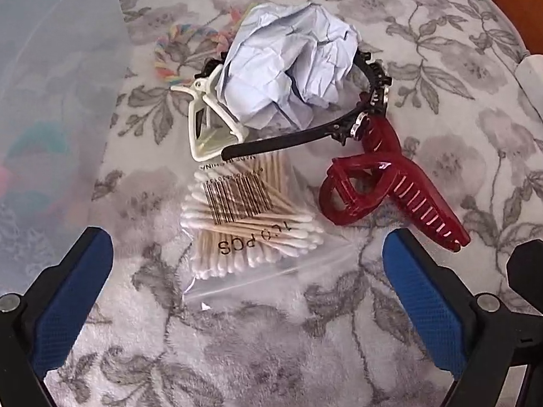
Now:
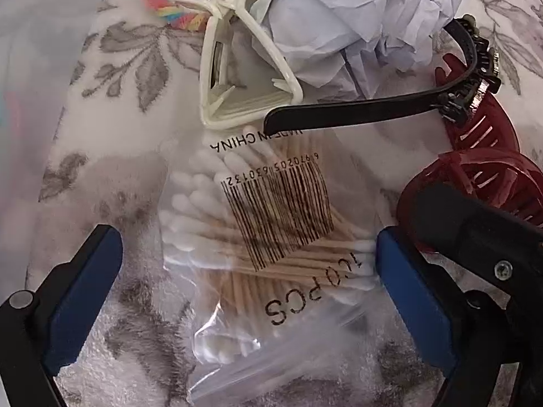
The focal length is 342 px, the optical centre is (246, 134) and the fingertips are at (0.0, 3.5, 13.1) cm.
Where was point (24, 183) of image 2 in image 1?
[81, 189]
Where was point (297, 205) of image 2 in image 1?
[247, 195]
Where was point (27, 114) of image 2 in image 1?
[81, 147]
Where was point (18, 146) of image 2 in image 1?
[75, 166]
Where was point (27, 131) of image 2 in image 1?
[80, 157]
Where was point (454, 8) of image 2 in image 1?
[348, 61]
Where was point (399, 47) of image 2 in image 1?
[311, 95]
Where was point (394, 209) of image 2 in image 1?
[317, 196]
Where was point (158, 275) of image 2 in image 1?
[166, 238]
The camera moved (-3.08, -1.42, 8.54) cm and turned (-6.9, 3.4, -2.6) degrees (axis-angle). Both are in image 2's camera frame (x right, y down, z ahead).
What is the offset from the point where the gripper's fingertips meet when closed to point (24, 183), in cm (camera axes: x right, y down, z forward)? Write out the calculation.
Same point in image 1: (81, 189)
Lens distortion: large, but it mostly cancels out here
Without the rotation = (81, 189) rotated by (6.9, -3.4, 2.6) degrees = (56, 140)
Parallax in y = 140 - 183 = -43 px
Pixels from centre = 140 - 134 = 6 px
Depth = (focal length * move down - pixels from centre * move ahead) / parallax = (342 * (-1.42) - 6 * 8.54) / (-43) = (-485.64 - 51.24) / (-43) = -536.88 / (-43) = 12.5 cm
Right of the camera ~ -9.7 cm
Down from the camera ~ 2.1 cm
From the fingertips = (right, down, depth) - fingertips = (-9.7, 2.1, 12.5) - (0.0, 3.5, 13.1) = (-9.7, -1.4, -0.6) cm
Between the fingers? no
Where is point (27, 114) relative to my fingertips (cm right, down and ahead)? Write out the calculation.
Same point in image 1: (81, 147)
Lens distortion: too large to triangulate
Estimated depth ~ 11.6 cm
Right of the camera ~ -8.7 cm
Down from the camera ~ -0.8 cm
From the fingertips = (right, down, depth) - fingertips = (-8.7, -0.8, 11.6) - (0.0, 3.5, 13.1) = (-8.7, -4.3, -1.5) cm
Between the fingers? no
